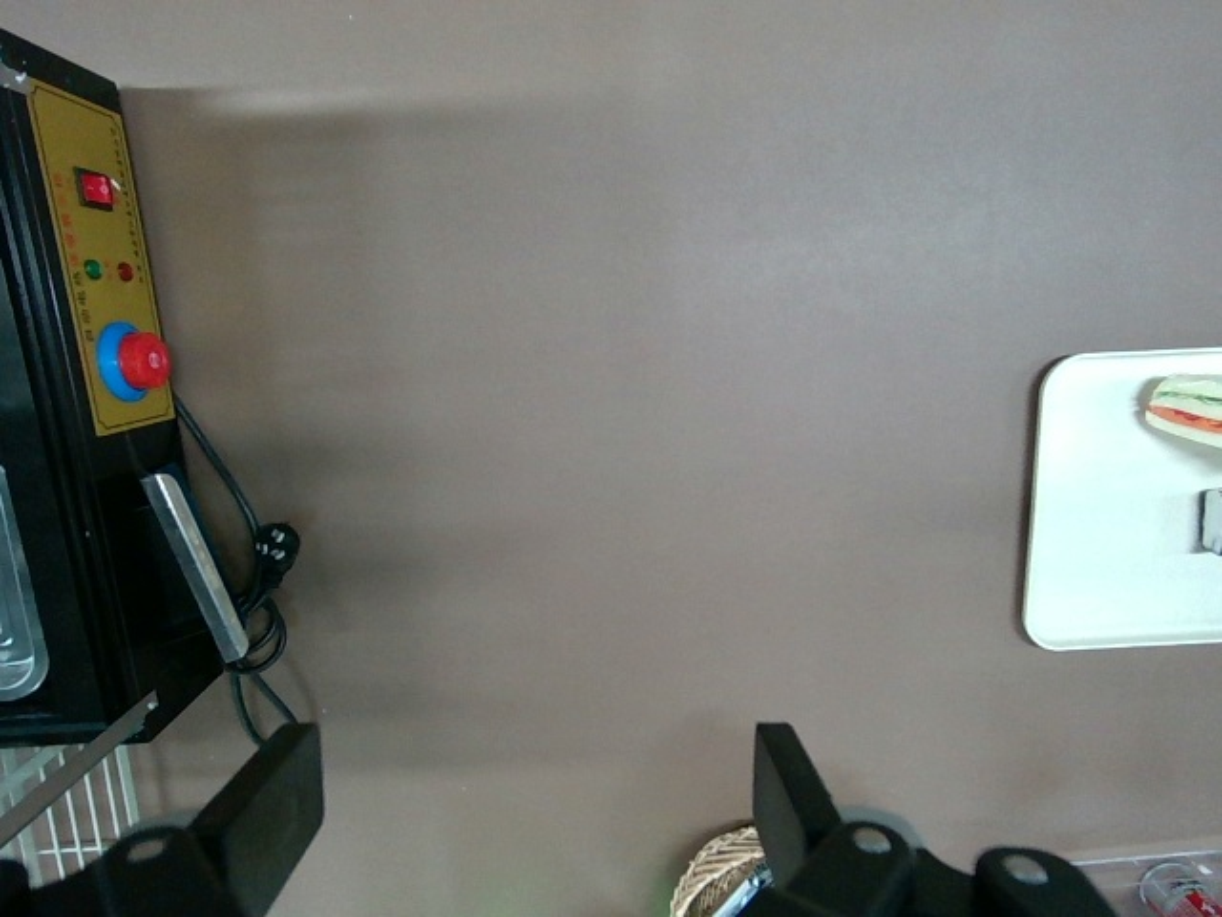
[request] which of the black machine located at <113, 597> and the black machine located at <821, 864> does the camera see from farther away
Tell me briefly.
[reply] The black machine located at <113, 597> is further.
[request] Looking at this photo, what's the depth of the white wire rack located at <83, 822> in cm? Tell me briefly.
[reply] Depth: 63 cm.
